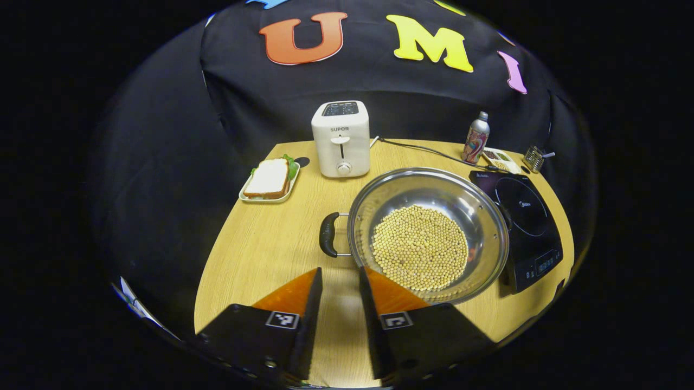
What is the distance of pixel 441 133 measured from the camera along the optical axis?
0.58 m

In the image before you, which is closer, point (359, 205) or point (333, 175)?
point (359, 205)

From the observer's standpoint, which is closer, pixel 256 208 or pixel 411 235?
pixel 411 235

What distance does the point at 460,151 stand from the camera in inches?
18.75

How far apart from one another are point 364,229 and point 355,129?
0.21 m

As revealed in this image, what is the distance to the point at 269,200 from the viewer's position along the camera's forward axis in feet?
1.15

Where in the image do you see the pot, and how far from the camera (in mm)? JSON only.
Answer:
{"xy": [428, 234], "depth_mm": 281}

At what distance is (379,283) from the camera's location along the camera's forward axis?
0.367 feet

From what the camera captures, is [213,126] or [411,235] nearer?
[411,235]

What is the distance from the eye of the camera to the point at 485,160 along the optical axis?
42.7 centimetres

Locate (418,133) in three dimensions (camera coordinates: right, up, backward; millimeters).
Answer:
(284, 282, -585)

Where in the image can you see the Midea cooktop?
(528, 227)

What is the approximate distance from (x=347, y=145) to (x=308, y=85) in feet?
1.16

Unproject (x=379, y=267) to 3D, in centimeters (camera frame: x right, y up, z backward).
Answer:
(5.4, -12.3, -24.6)

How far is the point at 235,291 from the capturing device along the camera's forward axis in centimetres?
21.4

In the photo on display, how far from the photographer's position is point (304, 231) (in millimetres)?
308

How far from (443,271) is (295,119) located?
2.163 feet

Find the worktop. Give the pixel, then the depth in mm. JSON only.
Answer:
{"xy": [260, 249], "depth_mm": 280}

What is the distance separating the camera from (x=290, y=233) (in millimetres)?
304

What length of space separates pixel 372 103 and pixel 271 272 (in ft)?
2.02
